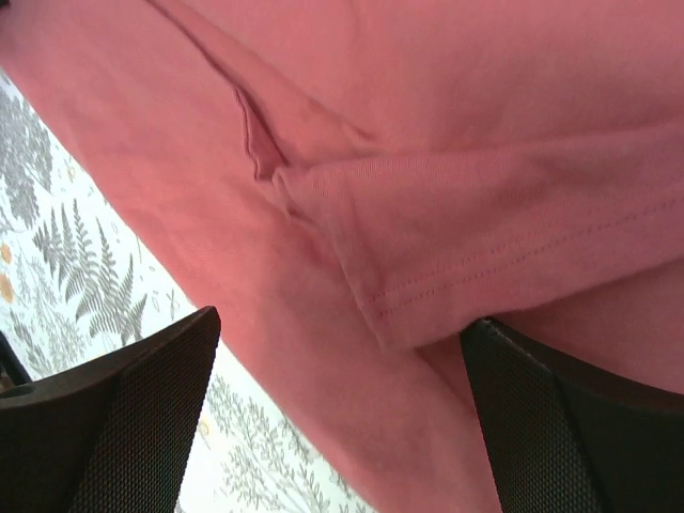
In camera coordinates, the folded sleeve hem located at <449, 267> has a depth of 140 millimetres.
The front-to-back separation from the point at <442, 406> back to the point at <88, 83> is 102 millimetres.
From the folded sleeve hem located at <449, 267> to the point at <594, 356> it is 53 millimetres.
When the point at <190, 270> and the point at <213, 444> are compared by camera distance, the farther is the point at <213, 444>.
